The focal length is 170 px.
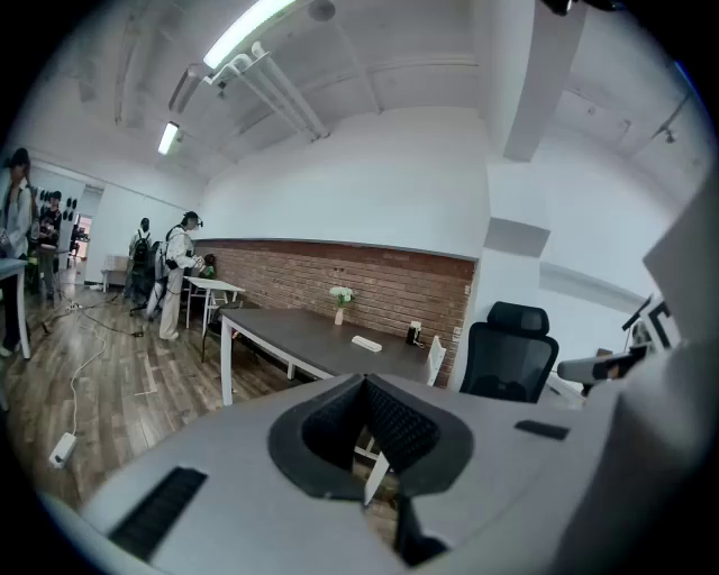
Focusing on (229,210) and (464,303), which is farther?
(229,210)

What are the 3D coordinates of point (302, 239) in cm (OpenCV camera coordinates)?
(-57.9, -48.3, 158.4)

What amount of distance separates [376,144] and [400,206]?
78.1 centimetres

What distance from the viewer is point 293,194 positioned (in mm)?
1662

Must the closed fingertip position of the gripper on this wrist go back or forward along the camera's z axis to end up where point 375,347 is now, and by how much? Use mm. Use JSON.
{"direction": "forward", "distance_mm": 740}

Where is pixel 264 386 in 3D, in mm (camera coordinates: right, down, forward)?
(-906, 917, 1331)

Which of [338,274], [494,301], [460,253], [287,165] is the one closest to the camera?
[494,301]

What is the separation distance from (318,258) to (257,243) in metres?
1.094

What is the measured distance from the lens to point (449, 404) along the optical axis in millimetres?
67

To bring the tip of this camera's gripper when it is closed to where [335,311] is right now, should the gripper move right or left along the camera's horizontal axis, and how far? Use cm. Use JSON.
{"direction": "left", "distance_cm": 24.5}

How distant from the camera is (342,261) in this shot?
59.96 inches

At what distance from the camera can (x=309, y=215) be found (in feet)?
5.065

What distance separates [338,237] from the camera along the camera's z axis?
55.03 inches

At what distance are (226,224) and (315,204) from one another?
189.1cm

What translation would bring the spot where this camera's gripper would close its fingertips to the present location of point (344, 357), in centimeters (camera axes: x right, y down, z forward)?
(-8.4, 24.8, 60.0)

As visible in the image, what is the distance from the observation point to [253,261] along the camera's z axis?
6.683 feet

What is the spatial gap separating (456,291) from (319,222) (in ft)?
4.263

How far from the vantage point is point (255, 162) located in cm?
213.3

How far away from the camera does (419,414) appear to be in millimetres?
61

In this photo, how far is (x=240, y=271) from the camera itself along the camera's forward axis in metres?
2.139

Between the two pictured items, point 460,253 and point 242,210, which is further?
point 242,210

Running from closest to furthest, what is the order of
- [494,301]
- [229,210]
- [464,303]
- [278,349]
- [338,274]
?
[278,349], [494,301], [464,303], [338,274], [229,210]

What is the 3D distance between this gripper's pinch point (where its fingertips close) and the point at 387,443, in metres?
0.048

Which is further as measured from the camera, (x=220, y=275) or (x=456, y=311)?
(x=220, y=275)

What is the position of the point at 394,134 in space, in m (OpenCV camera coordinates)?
(0.318, -1.491, 1.285)

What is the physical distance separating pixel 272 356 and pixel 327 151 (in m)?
2.419

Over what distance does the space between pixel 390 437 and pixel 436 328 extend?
1.258 m
